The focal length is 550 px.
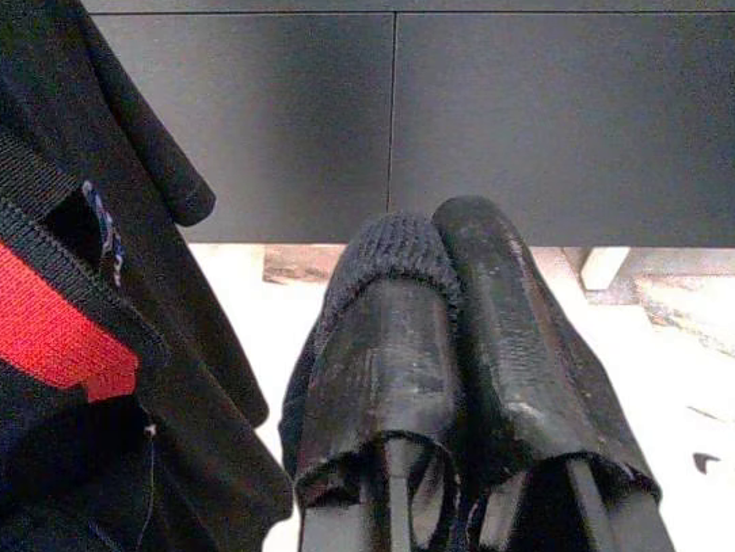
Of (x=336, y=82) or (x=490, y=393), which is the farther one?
(x=336, y=82)

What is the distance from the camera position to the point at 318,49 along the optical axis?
52.6cm

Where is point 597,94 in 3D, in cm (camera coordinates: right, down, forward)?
(23.3, -18.5, 55.8)

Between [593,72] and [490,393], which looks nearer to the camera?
[490,393]

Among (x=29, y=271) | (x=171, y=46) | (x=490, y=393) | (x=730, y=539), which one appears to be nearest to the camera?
(x=490, y=393)

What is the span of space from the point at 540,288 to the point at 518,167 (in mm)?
592

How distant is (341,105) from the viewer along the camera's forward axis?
575mm

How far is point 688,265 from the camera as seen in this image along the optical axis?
3.240ft

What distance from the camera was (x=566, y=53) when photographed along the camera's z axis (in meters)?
0.526

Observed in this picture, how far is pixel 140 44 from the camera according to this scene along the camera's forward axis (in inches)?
20.39

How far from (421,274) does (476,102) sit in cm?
54.3

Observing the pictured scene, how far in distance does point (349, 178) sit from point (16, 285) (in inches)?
22.29

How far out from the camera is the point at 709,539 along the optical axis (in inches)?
27.87

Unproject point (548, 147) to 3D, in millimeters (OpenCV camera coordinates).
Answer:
(200, -143, 608)

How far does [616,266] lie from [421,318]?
3.059 feet

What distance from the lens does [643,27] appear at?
0.507 meters

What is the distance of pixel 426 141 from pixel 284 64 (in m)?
0.172

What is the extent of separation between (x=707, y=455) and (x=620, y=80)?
544 mm

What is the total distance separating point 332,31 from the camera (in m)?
0.512

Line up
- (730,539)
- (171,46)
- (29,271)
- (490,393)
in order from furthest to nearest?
(730,539) > (171,46) > (29,271) > (490,393)

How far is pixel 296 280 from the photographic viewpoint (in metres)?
0.967

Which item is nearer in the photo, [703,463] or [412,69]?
[412,69]

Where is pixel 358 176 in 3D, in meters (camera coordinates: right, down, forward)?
(-0.010, -0.117, 0.647)
